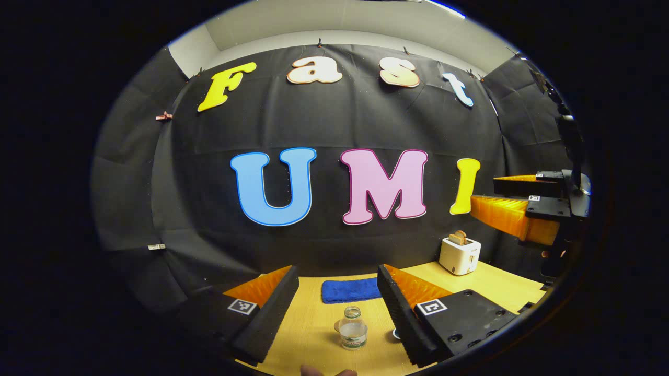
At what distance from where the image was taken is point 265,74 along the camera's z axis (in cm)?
52.2

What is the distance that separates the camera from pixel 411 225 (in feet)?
2.10

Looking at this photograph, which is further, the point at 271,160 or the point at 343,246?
the point at 343,246

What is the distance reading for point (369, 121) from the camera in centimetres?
57.7

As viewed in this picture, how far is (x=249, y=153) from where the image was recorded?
0.55 meters

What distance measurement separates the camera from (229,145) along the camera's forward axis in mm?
542

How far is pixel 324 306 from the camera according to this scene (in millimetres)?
478

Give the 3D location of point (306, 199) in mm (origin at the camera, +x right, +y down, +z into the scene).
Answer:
(-111, 31, 576)

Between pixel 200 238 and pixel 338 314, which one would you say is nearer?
pixel 338 314

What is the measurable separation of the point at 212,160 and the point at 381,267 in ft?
2.36

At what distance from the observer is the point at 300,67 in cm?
53.1

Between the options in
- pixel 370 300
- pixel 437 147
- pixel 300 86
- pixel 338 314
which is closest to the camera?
pixel 338 314

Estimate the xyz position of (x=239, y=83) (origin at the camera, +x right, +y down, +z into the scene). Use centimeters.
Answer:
(-45.5, -56.4, 51.5)

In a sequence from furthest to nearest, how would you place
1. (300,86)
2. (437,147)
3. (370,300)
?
(437,147) → (300,86) → (370,300)

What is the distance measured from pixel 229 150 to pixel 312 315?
2.467 ft

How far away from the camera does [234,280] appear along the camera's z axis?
605mm

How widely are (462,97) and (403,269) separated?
110.0cm

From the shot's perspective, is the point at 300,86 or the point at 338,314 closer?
the point at 338,314

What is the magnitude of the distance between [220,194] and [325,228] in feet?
1.48

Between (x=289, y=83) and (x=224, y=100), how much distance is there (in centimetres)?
31.7

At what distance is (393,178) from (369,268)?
457mm

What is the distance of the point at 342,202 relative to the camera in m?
0.60

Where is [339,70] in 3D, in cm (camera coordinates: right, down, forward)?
(0.6, -58.9, 54.5)
